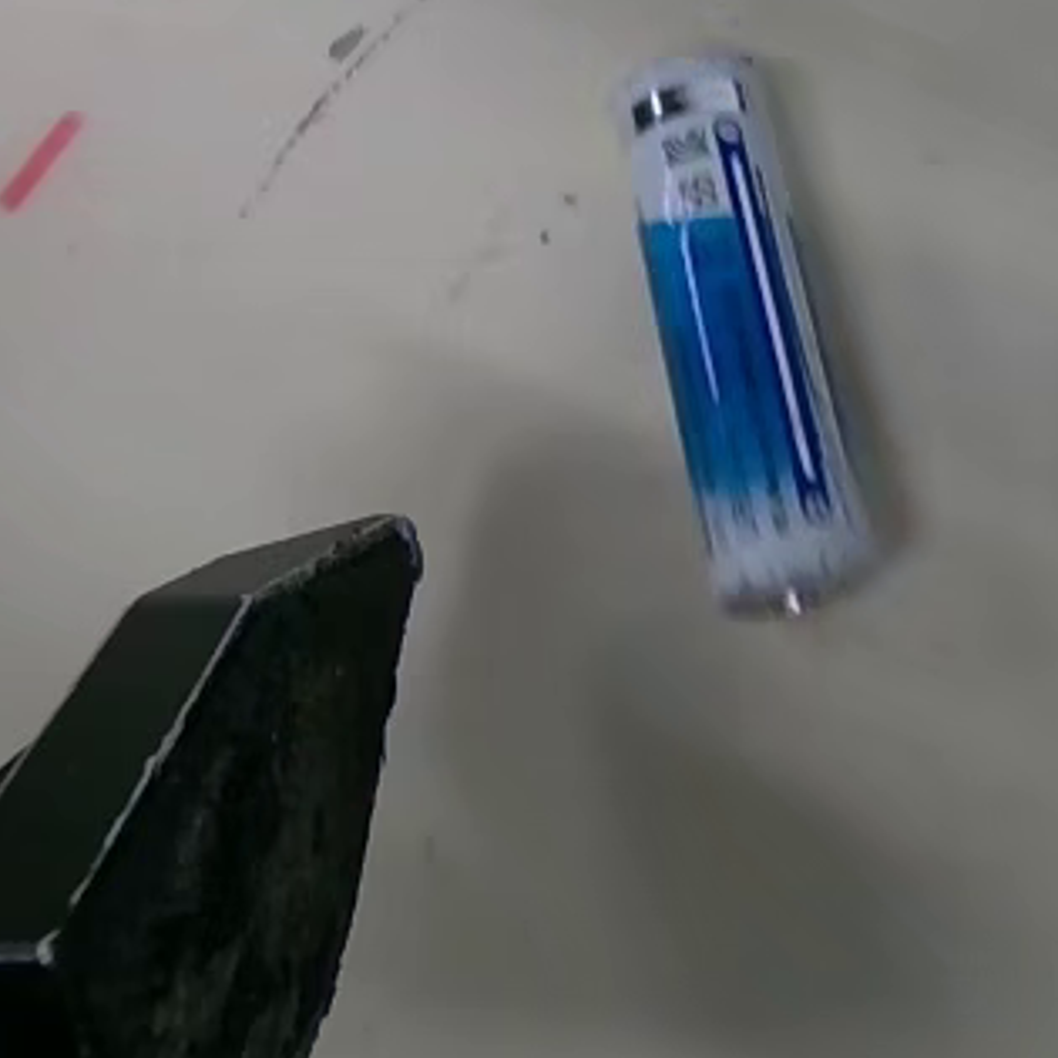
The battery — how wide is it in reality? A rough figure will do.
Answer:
14 millimeters
